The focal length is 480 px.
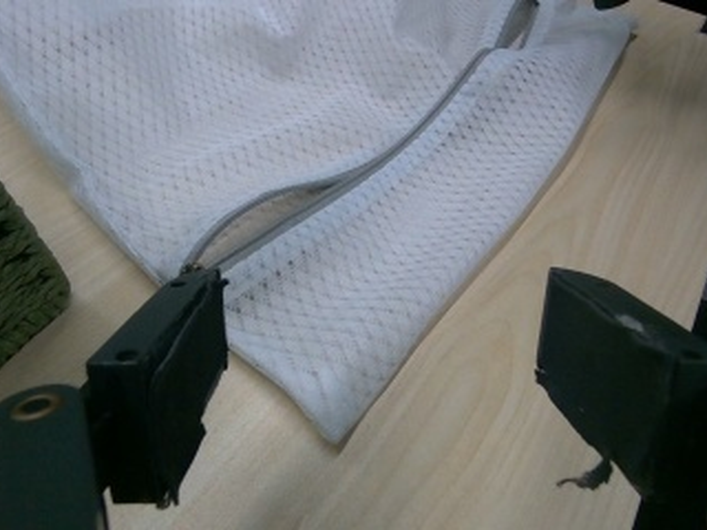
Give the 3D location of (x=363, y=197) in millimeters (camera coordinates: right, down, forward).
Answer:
(5, -31, 221)

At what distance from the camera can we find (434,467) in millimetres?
153

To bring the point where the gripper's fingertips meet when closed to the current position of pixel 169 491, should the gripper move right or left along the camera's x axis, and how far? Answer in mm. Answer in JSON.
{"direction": "left", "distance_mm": 36}

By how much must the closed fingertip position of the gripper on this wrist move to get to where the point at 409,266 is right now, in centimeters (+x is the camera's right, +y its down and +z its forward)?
(1.5, -0.7, 8.7)

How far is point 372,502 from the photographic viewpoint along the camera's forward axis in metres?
0.144

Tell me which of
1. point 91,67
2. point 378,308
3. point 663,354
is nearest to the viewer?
point 663,354

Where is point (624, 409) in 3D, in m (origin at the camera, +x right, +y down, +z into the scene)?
(0.042, 0.022, 0.074)

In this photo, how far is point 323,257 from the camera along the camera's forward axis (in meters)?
0.194

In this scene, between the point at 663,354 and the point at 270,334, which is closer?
the point at 663,354

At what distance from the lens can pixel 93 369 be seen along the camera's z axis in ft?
0.214

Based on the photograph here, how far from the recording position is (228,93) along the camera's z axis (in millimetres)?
257

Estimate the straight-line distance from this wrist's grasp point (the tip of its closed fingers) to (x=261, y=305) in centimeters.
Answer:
8.0

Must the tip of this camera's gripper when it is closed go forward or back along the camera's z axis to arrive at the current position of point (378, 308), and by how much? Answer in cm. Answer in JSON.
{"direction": "forward", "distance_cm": 7.2}

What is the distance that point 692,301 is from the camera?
208mm

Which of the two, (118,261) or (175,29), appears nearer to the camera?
(118,261)

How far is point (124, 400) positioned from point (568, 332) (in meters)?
0.074

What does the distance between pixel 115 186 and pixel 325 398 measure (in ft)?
0.451

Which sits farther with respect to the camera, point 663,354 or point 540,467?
point 540,467

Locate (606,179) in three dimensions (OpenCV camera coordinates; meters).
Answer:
(0.134, -0.045, 0.254)

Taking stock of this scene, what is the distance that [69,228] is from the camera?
19.8cm

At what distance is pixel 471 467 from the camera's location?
0.154m

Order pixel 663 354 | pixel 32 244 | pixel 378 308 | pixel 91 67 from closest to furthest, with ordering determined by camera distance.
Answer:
pixel 663 354
pixel 32 244
pixel 378 308
pixel 91 67

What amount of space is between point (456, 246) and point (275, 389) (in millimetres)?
100

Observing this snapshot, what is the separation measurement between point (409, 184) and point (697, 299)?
0.445 feet

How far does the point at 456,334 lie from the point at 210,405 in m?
0.093

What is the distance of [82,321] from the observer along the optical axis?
0.565 ft

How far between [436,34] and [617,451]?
11.44 inches
